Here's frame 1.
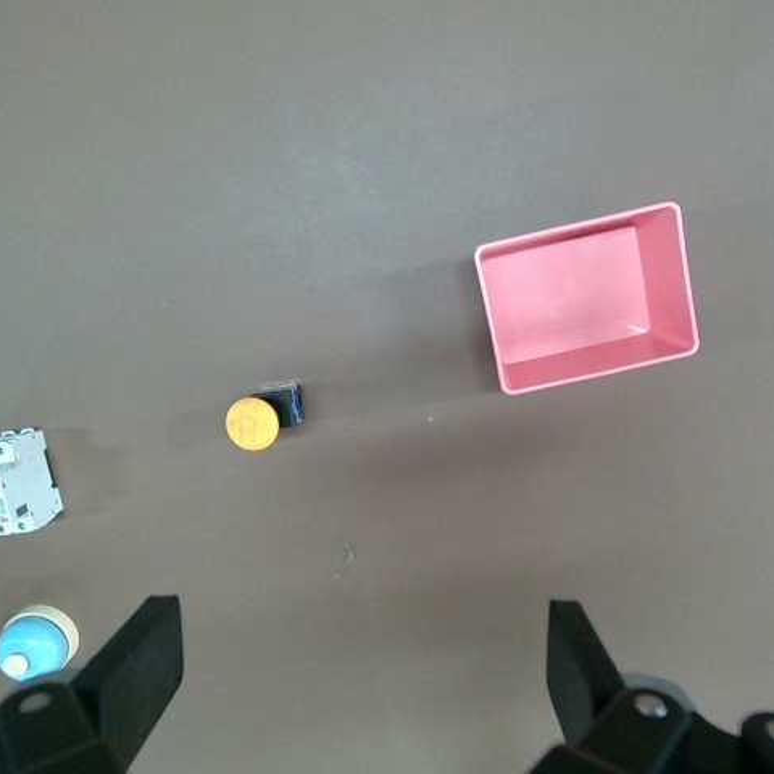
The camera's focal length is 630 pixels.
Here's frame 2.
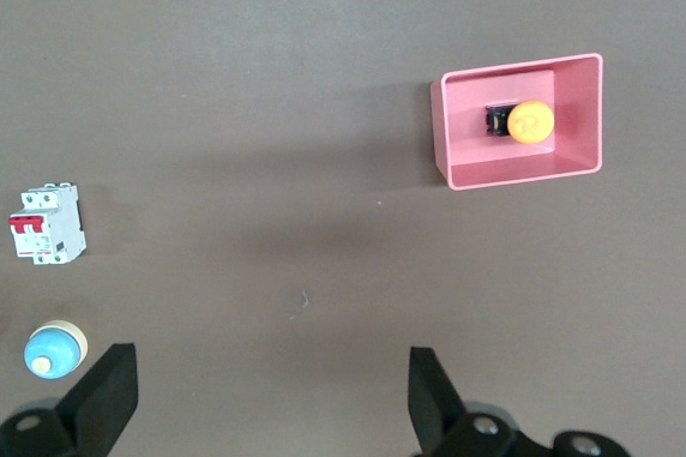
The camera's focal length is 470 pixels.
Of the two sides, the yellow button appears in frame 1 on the left.
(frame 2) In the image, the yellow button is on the right.
